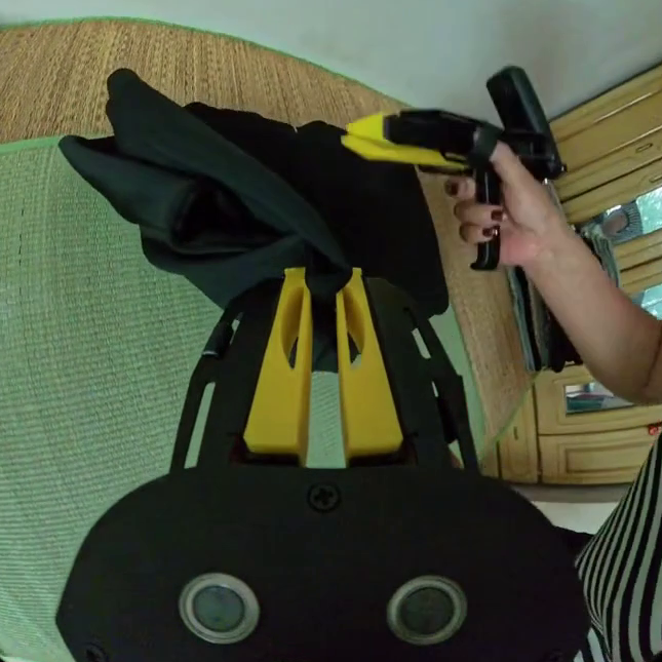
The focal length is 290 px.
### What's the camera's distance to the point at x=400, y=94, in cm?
Approximately 72.8 centimetres.

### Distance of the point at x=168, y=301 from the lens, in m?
The depth is 0.326 metres.

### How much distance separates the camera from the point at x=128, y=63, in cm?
The point at x=128, y=63 sits about 26.7 centimetres away.

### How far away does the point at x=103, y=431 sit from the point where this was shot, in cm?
26.6 centimetres, roughly.

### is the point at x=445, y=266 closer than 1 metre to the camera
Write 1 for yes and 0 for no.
1

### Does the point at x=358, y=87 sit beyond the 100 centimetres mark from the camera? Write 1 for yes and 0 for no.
0

